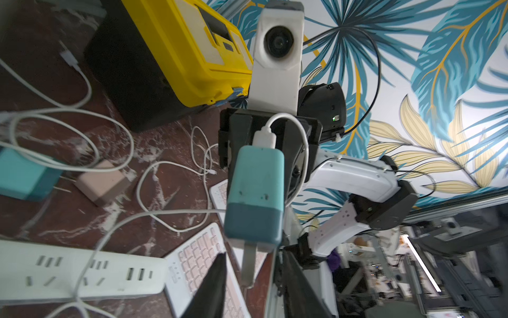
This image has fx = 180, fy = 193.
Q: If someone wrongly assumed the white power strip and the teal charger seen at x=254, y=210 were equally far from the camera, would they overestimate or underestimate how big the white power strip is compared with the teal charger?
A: underestimate
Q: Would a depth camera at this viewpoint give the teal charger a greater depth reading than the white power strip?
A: no
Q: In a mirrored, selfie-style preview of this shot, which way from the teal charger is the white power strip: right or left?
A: right
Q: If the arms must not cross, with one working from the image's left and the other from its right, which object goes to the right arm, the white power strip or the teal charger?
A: the teal charger
